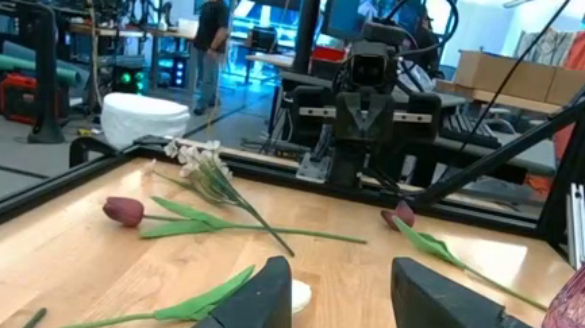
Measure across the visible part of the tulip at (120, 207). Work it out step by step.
Physical size ≈ 4.4 cm
Edge pixels: (107, 201), (141, 218)
Size in pixels = √((141 − 107)² + (218 − 201)²) = 38 px
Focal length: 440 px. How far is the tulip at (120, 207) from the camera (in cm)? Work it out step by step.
Distance from the camera = focal length × physical size / size in pixels = 440 × 4.4 / 38 = 50.9 cm
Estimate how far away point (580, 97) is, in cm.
68.6
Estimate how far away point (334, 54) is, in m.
1.31
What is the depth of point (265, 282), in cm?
9.1
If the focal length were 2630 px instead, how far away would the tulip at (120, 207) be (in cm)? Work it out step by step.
Distance from the camera = focal length × physical size / size in pixels = 2630 × 4.4 / 38 = 304.5 cm
